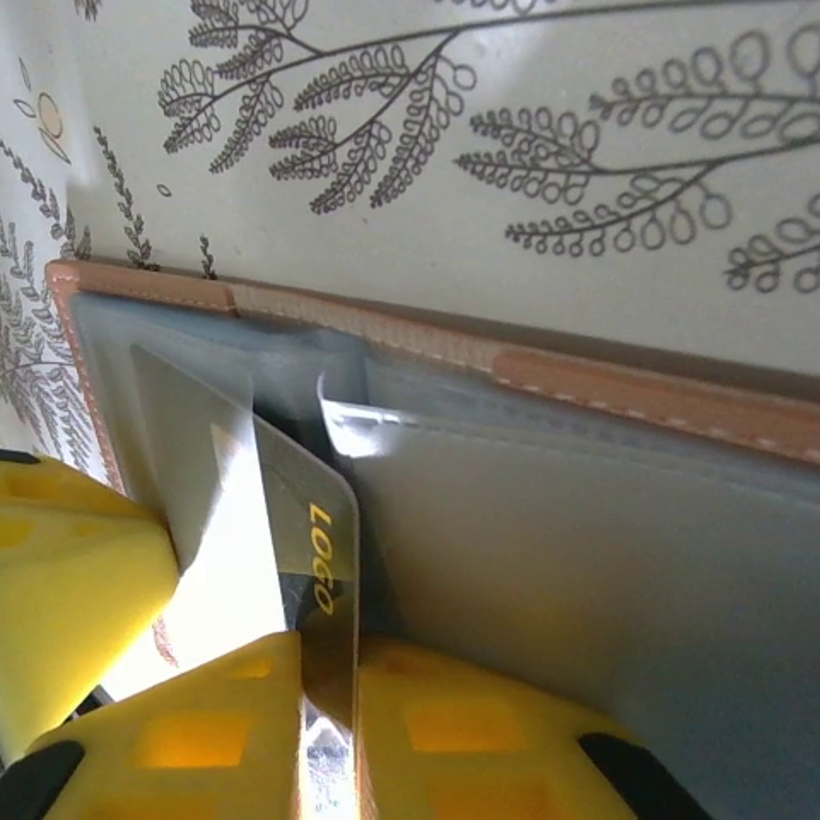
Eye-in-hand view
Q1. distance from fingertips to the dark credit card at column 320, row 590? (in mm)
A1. around 14 mm

